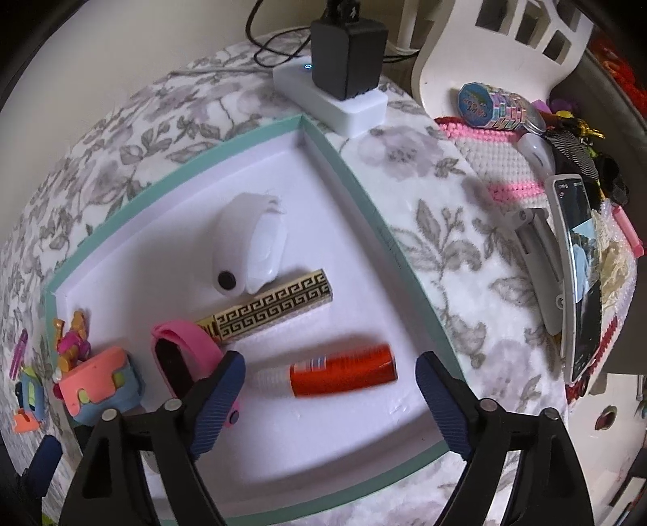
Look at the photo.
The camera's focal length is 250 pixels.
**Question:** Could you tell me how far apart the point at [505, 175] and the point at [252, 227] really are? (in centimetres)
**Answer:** Roughly 24.9 centimetres

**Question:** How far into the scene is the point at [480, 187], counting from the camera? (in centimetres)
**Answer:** Roughly 17.1 centimetres

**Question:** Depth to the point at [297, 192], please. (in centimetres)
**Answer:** Roughly 16.4 centimetres

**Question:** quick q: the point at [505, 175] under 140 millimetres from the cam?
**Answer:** No

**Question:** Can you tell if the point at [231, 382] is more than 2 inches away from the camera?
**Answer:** Yes

